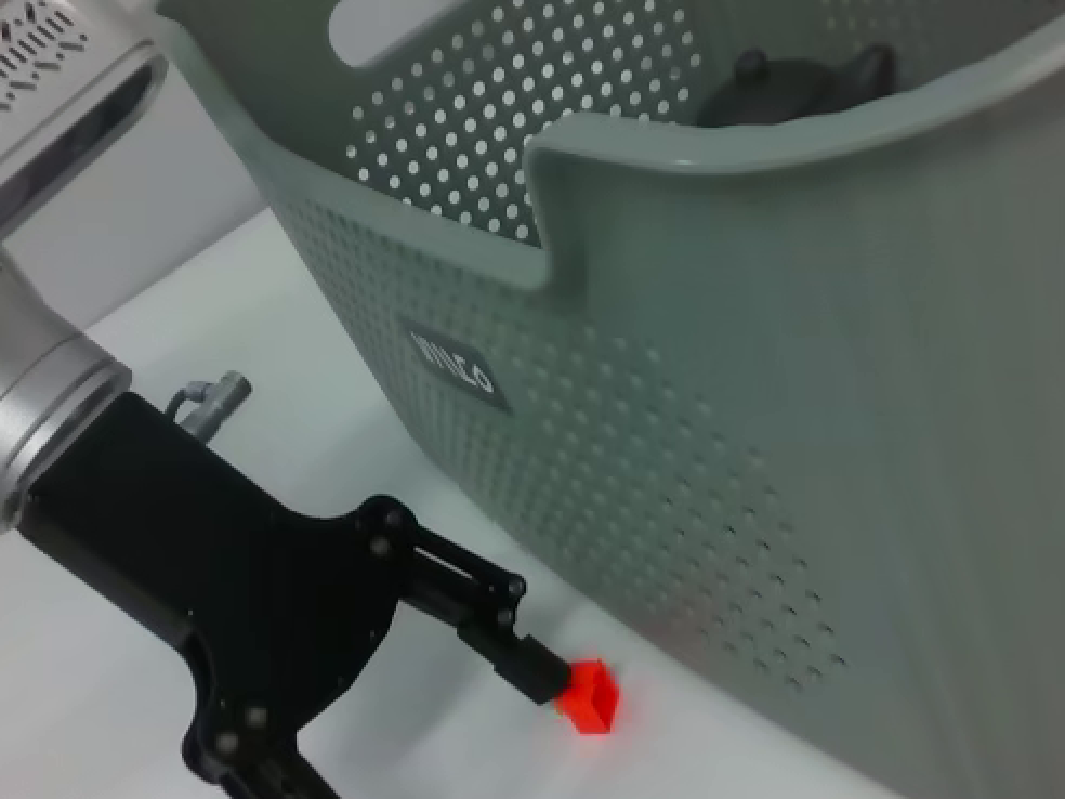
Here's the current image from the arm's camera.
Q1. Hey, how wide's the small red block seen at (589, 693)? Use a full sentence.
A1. The small red block seen at (589, 693) measures 0.019 meters across.

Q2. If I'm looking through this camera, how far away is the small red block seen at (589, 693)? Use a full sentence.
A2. In this image, the depth of the small red block seen at (589, 693) is roughly 0.375 meters.

